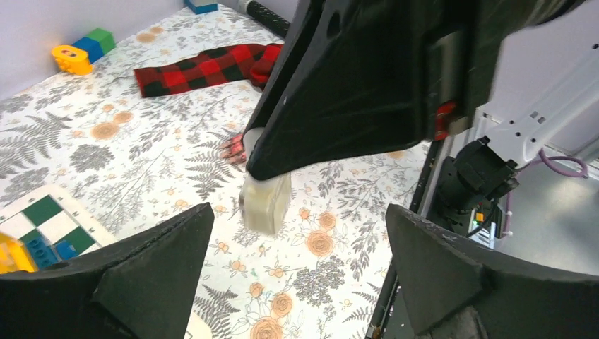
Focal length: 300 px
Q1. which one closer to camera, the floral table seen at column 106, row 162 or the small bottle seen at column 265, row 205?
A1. I'd say the small bottle.

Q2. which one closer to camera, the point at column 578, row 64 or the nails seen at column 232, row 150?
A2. I'd say the point at column 578, row 64.

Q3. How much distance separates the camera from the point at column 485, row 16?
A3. About 8.7 cm.

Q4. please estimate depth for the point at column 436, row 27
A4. That's 9.0 cm.

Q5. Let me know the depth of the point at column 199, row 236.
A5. Maybe 13.1 cm.

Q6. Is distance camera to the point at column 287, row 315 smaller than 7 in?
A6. Nope.

